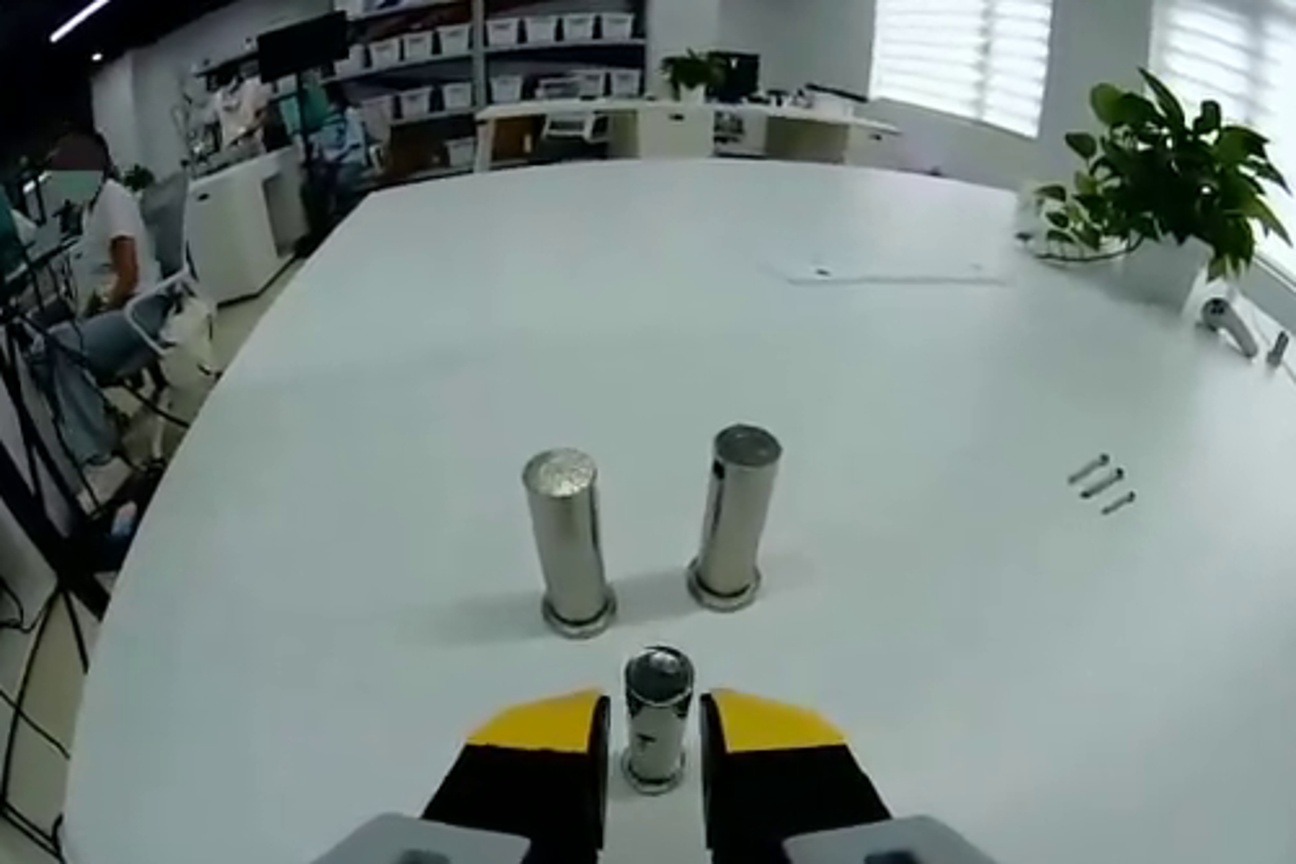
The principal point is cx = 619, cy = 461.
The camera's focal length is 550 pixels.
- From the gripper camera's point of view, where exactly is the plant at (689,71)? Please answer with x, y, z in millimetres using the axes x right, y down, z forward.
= (261, -2246, 2620)
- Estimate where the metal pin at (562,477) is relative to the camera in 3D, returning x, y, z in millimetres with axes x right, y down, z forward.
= (-21, 5, 143)
